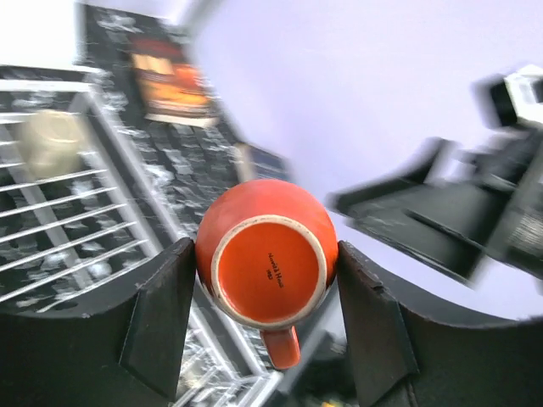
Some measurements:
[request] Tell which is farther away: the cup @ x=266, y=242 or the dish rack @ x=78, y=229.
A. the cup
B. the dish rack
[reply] B
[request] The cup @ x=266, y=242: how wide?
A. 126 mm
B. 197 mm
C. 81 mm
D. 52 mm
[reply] D
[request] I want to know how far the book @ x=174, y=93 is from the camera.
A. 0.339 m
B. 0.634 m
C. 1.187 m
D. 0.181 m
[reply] B
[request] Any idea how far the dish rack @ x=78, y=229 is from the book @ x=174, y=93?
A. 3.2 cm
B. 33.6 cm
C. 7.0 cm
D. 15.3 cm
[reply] B
